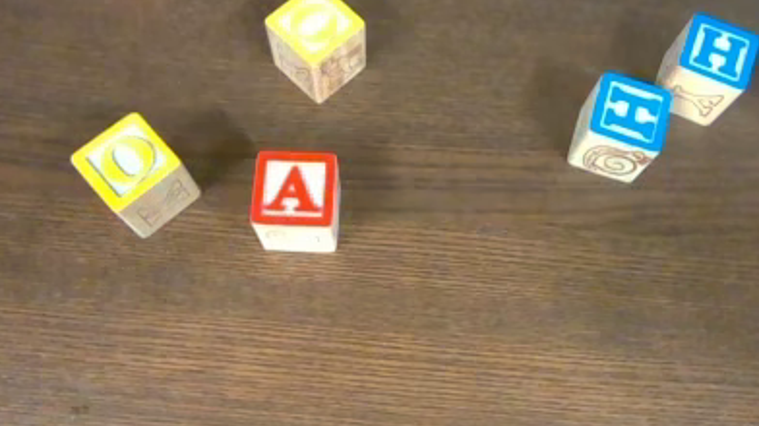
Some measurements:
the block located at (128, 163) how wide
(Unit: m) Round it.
0.04 m
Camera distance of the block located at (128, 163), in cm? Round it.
23 cm
